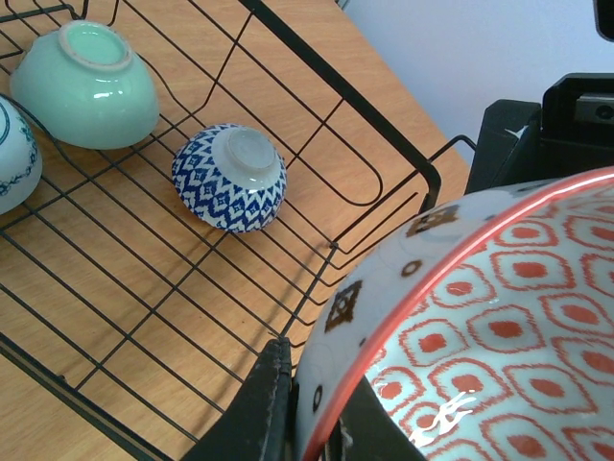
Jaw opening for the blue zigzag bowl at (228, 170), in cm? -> 10.6 cm.
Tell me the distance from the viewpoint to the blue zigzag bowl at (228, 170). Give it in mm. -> 332 mm.
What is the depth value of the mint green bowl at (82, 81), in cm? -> 29.7 cm.
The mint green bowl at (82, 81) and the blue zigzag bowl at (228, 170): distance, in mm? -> 134 mm.
